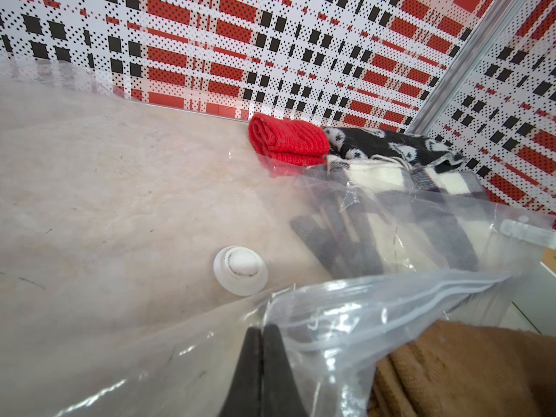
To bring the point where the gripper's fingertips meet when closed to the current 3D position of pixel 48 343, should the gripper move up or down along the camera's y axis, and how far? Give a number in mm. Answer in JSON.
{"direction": "down", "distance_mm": 34}

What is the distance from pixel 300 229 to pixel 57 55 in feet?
1.610

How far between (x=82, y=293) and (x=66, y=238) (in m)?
0.058

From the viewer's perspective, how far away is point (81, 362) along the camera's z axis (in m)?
0.144

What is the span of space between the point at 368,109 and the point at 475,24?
27.6cm

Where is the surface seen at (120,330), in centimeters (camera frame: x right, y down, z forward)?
(-11.6, 8.3, 16.3)

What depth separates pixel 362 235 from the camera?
0.927ft

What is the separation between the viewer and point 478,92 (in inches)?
24.05

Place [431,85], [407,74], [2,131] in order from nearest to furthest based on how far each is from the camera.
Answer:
1. [2,131]
2. [407,74]
3. [431,85]

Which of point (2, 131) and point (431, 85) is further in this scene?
point (431, 85)

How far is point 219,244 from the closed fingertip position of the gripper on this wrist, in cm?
16.3

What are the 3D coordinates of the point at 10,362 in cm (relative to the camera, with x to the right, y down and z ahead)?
(-16.4, 8.8, 13.1)

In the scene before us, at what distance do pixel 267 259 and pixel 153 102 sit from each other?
414 mm

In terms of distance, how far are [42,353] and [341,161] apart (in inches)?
14.12

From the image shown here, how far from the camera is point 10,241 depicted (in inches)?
6.93

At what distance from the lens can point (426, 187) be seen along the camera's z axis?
34.3 centimetres

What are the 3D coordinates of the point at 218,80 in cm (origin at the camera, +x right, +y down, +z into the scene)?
(-12.8, -25.6, 48.6)

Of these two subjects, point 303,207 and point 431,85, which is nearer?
point 303,207

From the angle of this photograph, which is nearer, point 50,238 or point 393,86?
point 50,238

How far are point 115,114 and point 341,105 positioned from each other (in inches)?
20.13

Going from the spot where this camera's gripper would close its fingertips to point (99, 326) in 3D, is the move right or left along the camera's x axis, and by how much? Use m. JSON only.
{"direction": "left", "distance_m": 0.122}

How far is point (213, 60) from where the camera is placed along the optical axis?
1.505 ft

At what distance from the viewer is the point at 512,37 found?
556mm

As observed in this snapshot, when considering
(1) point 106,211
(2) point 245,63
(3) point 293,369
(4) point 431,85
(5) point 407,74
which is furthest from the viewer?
(4) point 431,85

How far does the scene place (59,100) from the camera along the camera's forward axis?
0.336 m

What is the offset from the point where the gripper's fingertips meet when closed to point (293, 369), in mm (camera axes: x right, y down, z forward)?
(16, 33, 35)

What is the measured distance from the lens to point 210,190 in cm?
30.3
